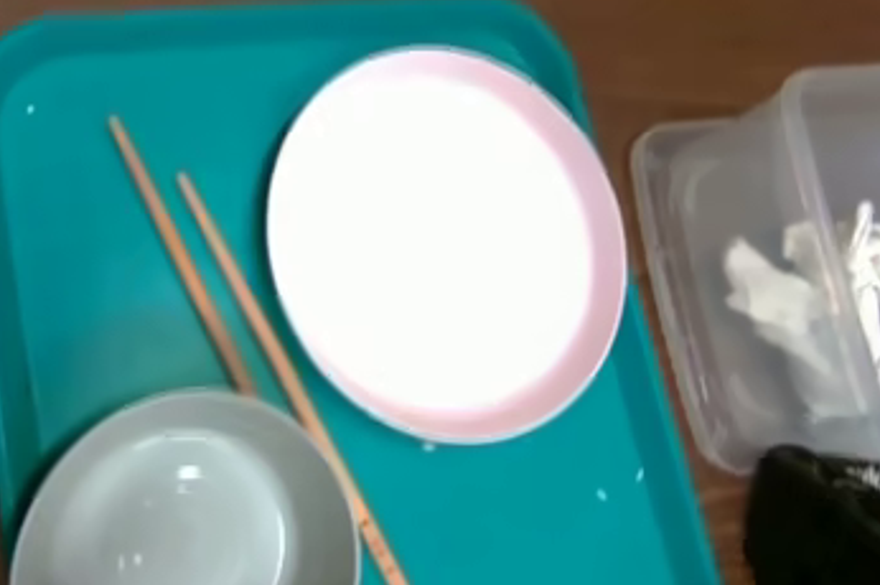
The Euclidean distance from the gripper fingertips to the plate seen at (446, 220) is 31.3 cm.
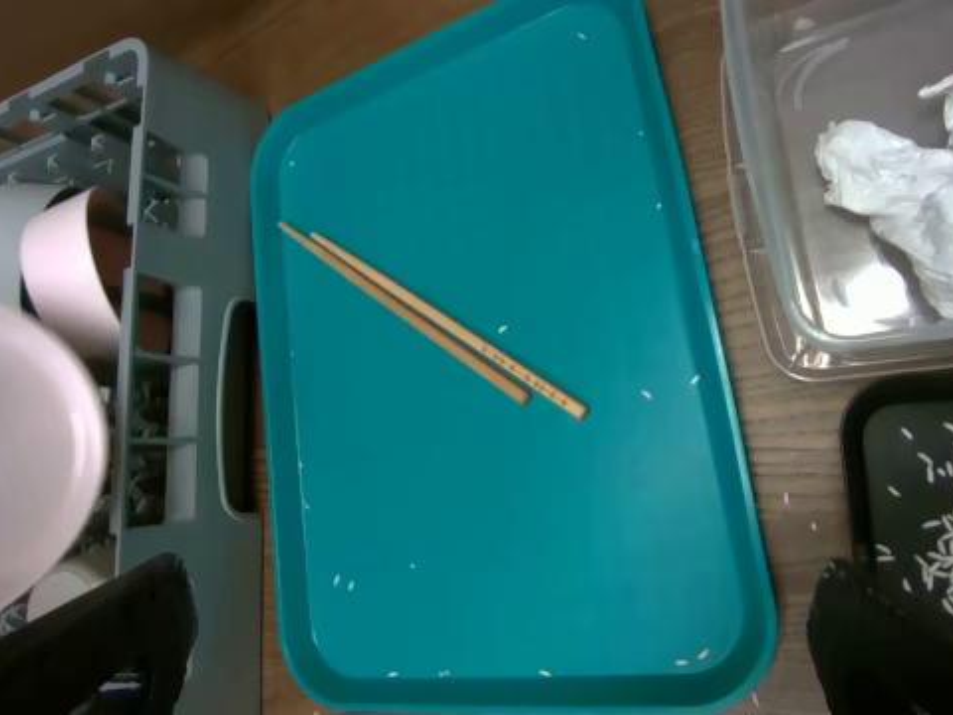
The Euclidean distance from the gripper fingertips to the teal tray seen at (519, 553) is 27.8 cm.
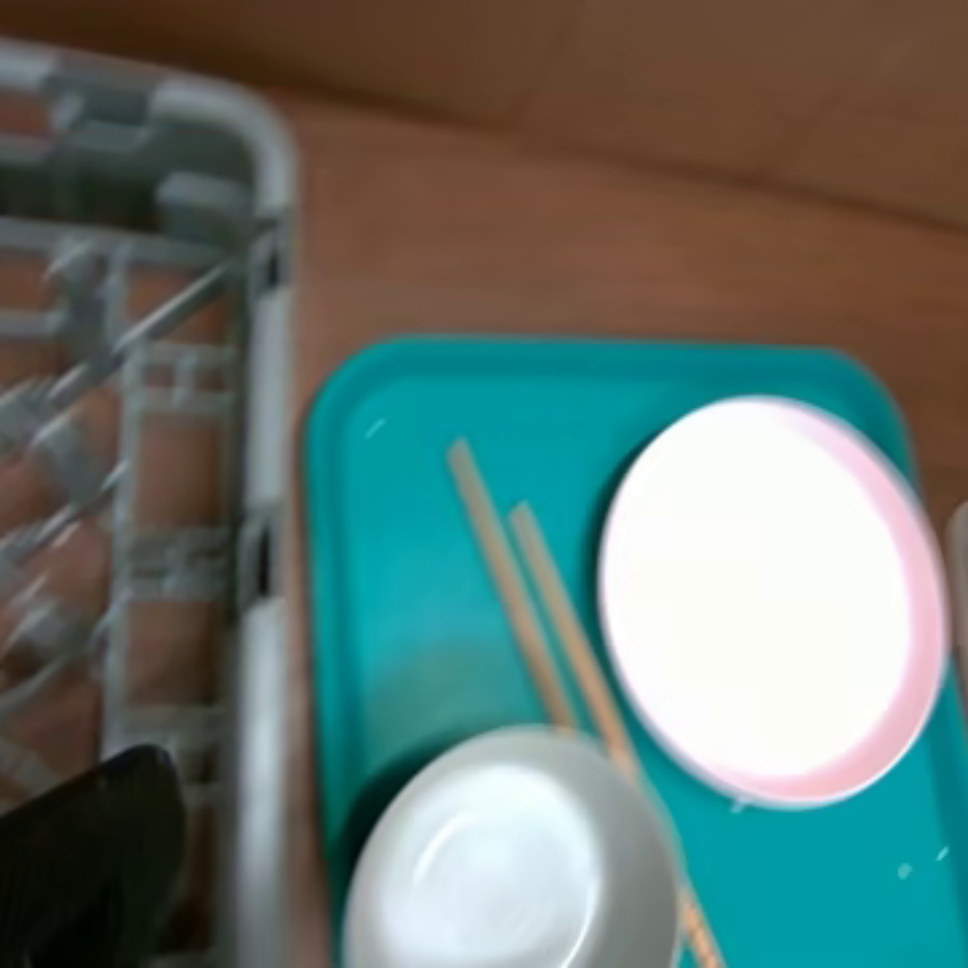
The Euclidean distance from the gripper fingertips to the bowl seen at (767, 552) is 34.0 cm.
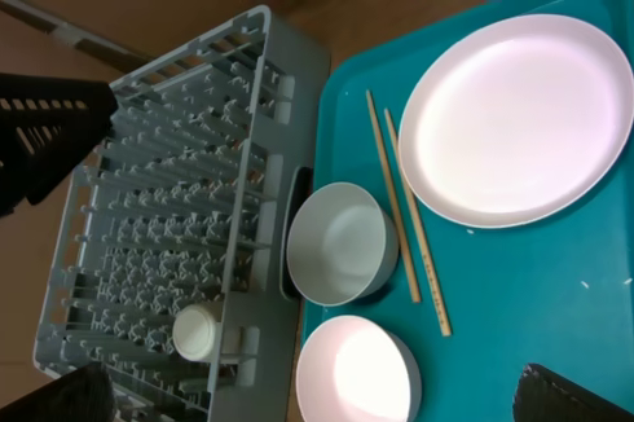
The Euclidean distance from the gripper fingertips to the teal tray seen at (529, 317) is 28.9 cm.
